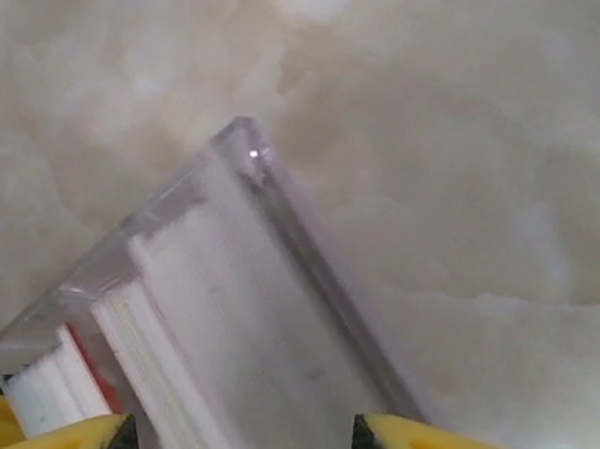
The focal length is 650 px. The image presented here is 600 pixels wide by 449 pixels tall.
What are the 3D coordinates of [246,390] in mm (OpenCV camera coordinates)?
(-11, 32, 126)

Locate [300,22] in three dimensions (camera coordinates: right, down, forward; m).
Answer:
(0.000, -0.058, 0.186)

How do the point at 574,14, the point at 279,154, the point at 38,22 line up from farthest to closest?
the point at 38,22 > the point at 279,154 > the point at 574,14

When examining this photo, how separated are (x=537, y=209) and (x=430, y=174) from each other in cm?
2.8

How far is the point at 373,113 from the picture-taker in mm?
181

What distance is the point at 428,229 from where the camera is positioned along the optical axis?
177mm

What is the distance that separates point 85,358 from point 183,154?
0.075 m

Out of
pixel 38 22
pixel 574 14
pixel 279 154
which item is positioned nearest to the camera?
pixel 574 14

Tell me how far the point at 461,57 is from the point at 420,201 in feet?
0.129

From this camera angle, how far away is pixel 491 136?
0.172 m

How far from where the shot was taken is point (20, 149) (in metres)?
0.218

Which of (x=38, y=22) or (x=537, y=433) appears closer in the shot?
(x=537, y=433)

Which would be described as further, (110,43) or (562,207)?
(110,43)

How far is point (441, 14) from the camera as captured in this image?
17.4 centimetres

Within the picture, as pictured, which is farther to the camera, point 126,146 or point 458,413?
point 126,146

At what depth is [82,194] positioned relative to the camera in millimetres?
210

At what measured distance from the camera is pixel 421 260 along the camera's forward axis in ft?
0.584

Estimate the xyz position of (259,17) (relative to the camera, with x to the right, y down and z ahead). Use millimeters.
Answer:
(-12, -61, 190)

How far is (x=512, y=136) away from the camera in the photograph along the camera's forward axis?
17.0cm

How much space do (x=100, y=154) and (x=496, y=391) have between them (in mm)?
137

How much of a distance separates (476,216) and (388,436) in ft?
0.329

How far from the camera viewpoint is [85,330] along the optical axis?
14.6cm

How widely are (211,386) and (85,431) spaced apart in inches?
1.88
